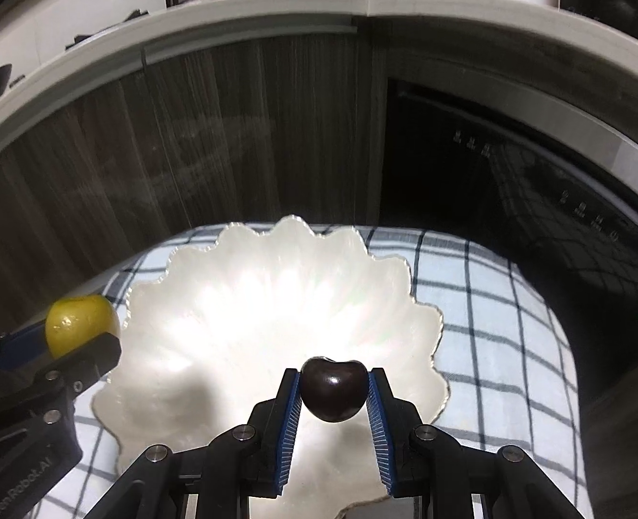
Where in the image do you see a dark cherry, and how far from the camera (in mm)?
[334, 388], 104 mm

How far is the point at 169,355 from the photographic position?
0.252m

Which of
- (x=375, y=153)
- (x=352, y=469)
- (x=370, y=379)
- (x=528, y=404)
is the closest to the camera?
(x=370, y=379)

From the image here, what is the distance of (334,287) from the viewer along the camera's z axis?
0.289 m

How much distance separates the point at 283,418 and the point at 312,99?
52.3 centimetres

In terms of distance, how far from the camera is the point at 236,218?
552mm

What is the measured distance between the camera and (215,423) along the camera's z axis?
211mm

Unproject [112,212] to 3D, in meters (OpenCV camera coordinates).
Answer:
(-0.346, -0.090, 0.406)

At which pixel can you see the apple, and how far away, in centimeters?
(79, 325), 10.7 centimeters

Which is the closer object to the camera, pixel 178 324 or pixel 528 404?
pixel 528 404

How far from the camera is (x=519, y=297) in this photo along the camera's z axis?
0.280 meters

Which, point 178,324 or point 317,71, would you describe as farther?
point 317,71

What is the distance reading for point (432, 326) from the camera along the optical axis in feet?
0.675

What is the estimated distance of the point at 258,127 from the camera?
46.6 cm

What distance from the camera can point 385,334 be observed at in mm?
248

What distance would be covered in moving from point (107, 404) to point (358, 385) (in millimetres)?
204

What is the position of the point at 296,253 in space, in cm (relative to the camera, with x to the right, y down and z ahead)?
(-2.3, -0.6, 30.4)

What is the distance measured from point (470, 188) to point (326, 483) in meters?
0.447

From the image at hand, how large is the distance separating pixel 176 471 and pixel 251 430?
26mm
